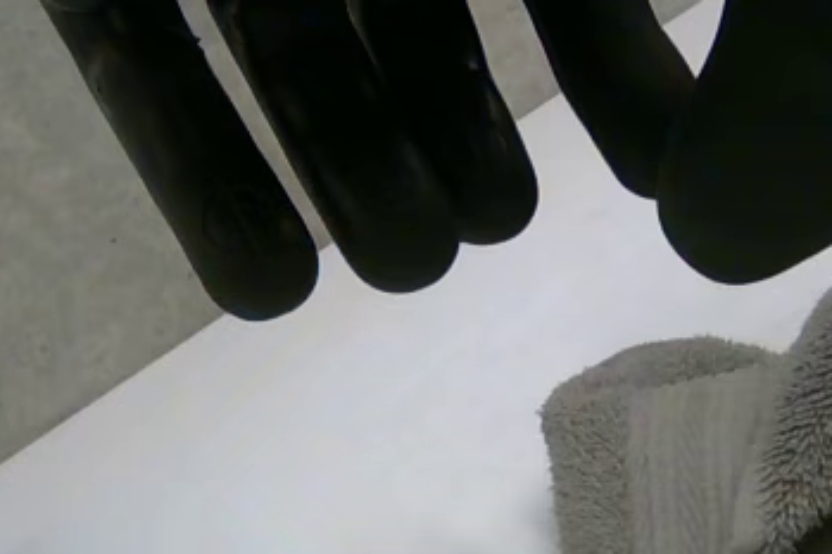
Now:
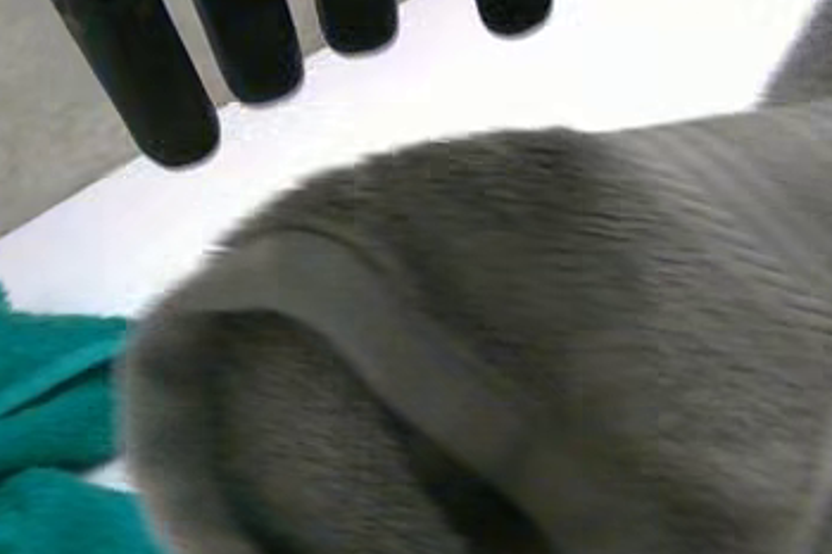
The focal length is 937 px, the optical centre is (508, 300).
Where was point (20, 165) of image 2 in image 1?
[4, 401]
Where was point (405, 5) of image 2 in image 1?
hidden
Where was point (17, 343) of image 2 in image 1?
out of view
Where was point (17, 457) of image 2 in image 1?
out of view
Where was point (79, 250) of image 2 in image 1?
[61, 493]
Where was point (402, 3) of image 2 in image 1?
hidden
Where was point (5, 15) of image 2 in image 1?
out of view
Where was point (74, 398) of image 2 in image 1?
out of view
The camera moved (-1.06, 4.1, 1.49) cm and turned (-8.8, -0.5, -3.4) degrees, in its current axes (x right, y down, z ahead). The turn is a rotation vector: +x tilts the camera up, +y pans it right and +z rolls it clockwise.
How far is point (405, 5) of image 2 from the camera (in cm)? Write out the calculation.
Match in image 1: hidden, so can't triangulate
Estimated depth ≈ 69.6 cm
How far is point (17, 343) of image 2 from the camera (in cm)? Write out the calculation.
Match in image 1: out of view, so can't triangulate
Estimated depth ≈ 31.8 cm
